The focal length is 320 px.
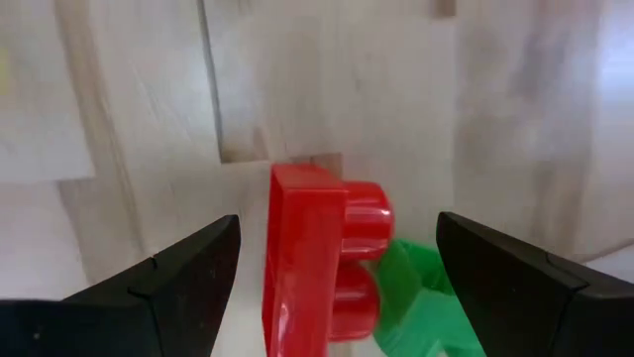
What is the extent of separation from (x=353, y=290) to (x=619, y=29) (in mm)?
137

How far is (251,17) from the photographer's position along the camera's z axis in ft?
0.347

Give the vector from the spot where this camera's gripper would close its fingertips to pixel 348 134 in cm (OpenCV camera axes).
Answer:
(0.1, -3.4, 0.9)

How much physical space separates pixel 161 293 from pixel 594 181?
0.164 metres

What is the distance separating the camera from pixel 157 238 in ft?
0.394

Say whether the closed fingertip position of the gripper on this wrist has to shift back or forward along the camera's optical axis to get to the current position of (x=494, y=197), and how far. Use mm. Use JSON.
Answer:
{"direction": "forward", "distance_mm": 21}

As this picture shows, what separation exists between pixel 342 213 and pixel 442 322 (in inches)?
2.23

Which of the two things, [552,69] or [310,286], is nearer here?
[310,286]

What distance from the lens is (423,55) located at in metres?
0.114

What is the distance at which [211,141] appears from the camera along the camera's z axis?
0.373 ft

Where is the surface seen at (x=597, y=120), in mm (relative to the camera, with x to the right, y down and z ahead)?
(112, -23, 127)

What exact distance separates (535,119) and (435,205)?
0.051 m

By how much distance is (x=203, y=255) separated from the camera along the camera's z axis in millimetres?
79

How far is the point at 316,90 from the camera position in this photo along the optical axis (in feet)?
0.372

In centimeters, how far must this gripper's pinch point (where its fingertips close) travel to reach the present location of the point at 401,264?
2.5

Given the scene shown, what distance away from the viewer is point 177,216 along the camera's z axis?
0.119 meters

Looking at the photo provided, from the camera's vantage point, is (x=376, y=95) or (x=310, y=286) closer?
(x=310, y=286)

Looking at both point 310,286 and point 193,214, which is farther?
point 193,214

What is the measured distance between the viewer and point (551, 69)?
120 mm

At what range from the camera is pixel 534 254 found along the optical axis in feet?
0.254

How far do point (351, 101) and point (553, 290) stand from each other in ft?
0.260

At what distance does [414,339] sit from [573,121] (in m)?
0.104

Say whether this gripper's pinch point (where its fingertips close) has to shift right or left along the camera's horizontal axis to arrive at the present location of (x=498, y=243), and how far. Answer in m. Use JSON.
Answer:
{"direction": "right", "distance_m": 0.038}

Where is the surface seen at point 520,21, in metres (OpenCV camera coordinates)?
(0.074, -0.056, 0.115)

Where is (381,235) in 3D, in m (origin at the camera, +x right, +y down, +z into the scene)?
(0.021, 0.019, 0.104)
